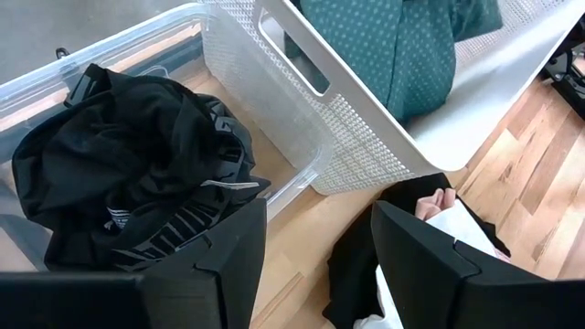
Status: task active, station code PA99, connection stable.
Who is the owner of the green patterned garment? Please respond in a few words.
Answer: The photo cannot show that.
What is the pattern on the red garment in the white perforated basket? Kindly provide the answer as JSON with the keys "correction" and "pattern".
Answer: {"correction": "The garment in the white basket is green, not red.", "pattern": "small light specks"}
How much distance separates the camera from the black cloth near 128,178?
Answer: 20.2 cm
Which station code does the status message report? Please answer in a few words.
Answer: Station code PA99.
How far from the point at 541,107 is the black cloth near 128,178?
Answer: 76.2 cm
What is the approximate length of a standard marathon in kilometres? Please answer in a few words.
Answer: About 42.2 kilometres.
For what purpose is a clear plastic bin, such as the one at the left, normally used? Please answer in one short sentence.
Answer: It is normally used for storing and organising items.
